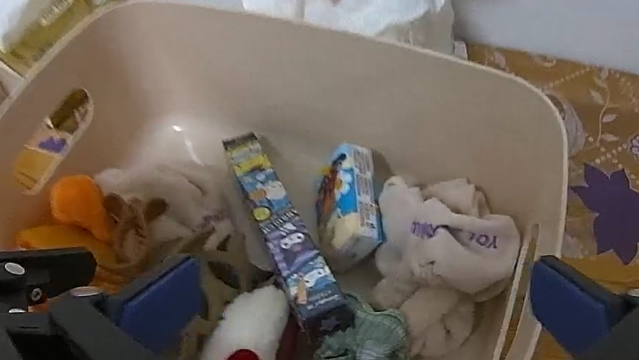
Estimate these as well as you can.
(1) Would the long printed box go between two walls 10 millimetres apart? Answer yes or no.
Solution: No
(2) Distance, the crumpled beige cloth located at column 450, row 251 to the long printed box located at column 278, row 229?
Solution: roughly 95 millimetres
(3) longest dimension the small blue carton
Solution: I make the small blue carton about 72 millimetres.
